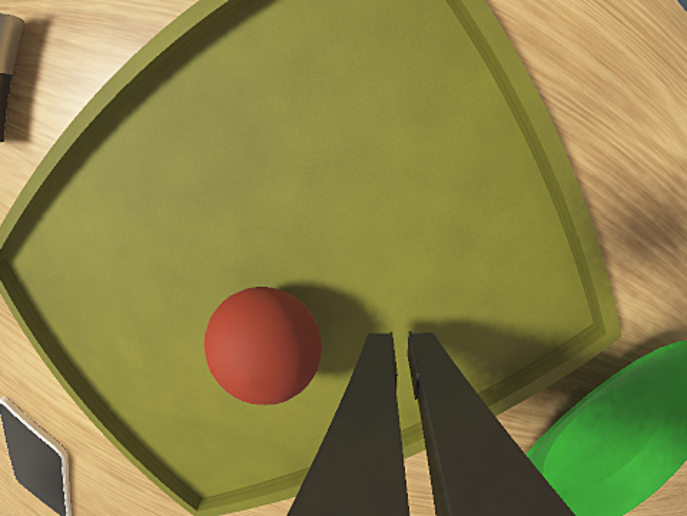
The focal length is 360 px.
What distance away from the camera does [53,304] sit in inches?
5.61

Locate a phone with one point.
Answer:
[36, 457]

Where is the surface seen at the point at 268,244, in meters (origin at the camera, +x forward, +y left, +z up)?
(0.128, 0.027, 0.005)

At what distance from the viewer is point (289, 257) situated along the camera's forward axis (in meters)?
0.13

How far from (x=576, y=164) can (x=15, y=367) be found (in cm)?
33.3

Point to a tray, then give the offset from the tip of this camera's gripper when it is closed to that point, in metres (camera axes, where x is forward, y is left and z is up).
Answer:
(311, 201), offset (0.006, 0.030, 0.048)

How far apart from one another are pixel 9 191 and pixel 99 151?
0.250ft

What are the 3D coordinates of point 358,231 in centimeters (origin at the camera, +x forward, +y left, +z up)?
(12.5, -0.5, 0.9)

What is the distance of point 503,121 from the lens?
0.11m

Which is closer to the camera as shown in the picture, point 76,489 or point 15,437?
point 15,437

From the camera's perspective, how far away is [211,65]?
10.9cm

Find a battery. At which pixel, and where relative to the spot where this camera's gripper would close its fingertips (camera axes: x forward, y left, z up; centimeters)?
[0, 96], offset (-1.4, 18.0, 10.2)

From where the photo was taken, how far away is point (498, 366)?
13.9 cm

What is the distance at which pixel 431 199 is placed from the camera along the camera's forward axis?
0.12 metres

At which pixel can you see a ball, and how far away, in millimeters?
(262, 346), 98 millimeters

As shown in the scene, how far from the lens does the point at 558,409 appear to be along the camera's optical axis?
0.490 feet

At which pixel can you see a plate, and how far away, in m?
[631,430], 0.150 m

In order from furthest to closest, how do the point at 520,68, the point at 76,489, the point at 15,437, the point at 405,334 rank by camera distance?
the point at 76,489 → the point at 15,437 → the point at 405,334 → the point at 520,68

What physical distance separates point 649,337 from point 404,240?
0.14 metres

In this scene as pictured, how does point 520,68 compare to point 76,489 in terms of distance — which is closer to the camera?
point 520,68

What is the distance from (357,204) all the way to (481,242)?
0.05m

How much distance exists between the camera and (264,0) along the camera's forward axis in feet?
0.33
